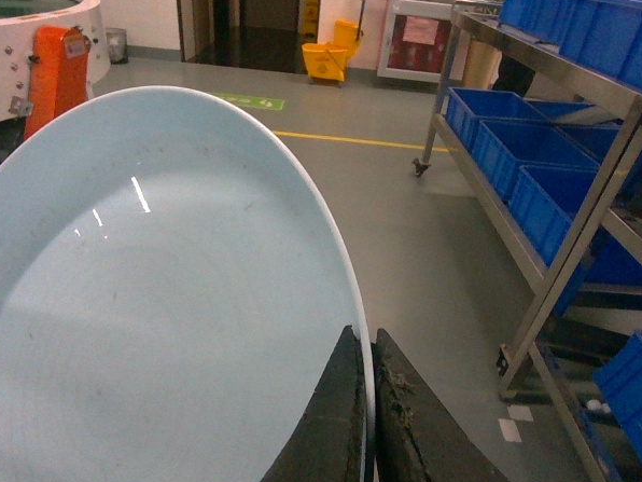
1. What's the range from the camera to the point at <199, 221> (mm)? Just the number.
138
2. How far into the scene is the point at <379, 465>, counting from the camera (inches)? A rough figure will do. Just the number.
3
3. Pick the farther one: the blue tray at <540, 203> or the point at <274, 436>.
blue tray at <540, 203>
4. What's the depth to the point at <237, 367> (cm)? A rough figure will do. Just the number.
12
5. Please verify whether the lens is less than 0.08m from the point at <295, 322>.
no
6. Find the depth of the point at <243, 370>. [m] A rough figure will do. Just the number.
0.12
